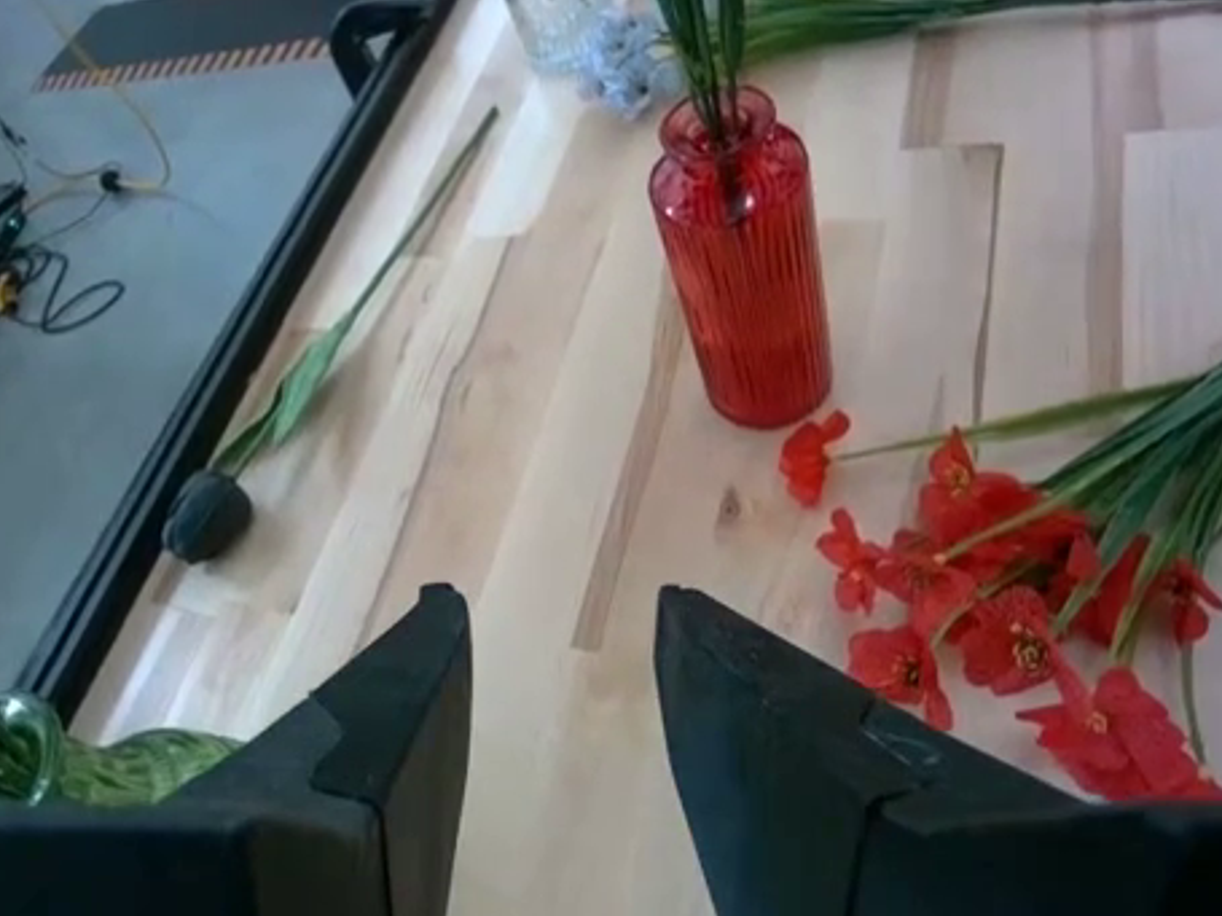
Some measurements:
Q1. The dark bud @ (213, 503) less wide than 0.06 m?
A) No
B) Yes
A1. B) Yes

Q2. How wide should I open the fingers to get around the red vase @ (737, 224)?
A) 0.103 m
B) 0.048 m
C) 0.219 m
D) 0.023 m
A2. B) 0.048 m

Q3. Distance of the green vase @ (130, 772) relative to the bloom @ (893, 664)?
A) 0.228 m
B) 1.530 m
C) 0.430 m
D) 0.811 m
A3. A) 0.228 m

Q4. Where along the depth axis is the red vase @ (737, 224), counting from the camera?
A) 0.122 m
B) 0.181 m
C) 0.082 m
D) 0.269 m
A4. D) 0.269 m

